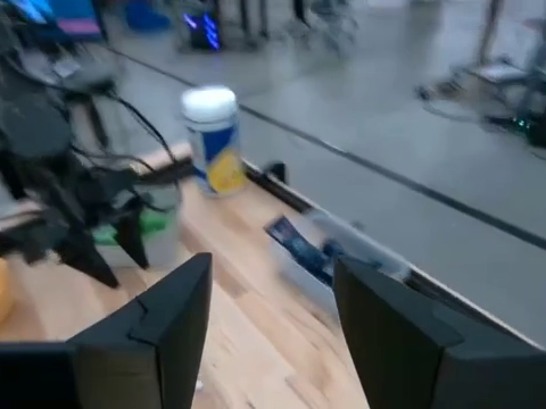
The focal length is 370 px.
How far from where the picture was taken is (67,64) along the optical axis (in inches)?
45.87

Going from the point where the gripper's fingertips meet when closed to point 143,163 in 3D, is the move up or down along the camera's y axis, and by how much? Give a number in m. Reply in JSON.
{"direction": "up", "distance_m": 0.123}

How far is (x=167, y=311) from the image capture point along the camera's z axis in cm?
6.7

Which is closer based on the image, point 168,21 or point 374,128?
point 374,128

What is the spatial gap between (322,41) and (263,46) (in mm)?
748

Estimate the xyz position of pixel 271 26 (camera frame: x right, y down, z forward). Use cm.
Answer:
(-3.6, -237.0, 490.8)

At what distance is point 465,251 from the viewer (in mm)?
1751

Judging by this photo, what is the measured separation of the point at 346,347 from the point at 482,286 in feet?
4.363

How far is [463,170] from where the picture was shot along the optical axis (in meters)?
2.261

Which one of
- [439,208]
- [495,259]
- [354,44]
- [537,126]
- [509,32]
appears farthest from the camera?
[354,44]

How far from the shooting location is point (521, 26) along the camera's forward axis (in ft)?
11.045

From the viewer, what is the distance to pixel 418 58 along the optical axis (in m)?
3.807

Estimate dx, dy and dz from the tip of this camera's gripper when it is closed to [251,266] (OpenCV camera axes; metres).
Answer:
(-0.038, 0.088, 0.527)

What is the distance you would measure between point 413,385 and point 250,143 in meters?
2.701

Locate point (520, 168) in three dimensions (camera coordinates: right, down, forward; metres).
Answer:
(1.419, -0.207, 2.250)

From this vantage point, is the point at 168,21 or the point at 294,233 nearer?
the point at 294,233

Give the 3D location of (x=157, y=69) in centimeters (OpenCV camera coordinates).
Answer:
(-139.6, -162.3, 430.7)

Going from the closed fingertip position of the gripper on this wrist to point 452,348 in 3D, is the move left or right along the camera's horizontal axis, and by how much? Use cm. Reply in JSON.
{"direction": "right", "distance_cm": 2.8}

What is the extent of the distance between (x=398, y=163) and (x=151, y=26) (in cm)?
430.9

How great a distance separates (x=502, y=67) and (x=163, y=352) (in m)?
3.825

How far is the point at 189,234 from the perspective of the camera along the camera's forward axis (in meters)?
0.710

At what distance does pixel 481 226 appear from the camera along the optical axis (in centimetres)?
187.3

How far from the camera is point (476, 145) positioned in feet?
8.158

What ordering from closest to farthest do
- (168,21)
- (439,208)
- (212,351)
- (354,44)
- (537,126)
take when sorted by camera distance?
(212,351) → (439,208) → (537,126) → (354,44) → (168,21)

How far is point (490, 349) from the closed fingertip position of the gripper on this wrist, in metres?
0.061

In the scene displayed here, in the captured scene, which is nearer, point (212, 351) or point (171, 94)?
point (212, 351)

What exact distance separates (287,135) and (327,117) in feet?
1.329
